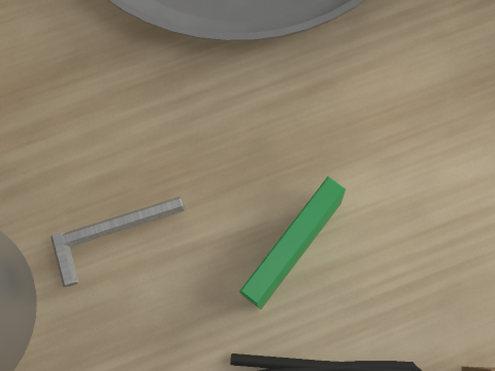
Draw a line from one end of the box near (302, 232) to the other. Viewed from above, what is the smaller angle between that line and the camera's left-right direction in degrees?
52
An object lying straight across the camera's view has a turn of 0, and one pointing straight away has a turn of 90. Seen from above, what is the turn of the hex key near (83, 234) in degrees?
17
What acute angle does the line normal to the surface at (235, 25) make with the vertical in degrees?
25
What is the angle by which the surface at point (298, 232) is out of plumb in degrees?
90
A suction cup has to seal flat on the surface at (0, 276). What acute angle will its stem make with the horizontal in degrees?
1
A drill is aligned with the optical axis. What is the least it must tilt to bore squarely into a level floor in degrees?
14
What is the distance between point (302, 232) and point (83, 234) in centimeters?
11
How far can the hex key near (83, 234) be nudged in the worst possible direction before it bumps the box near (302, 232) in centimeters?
5
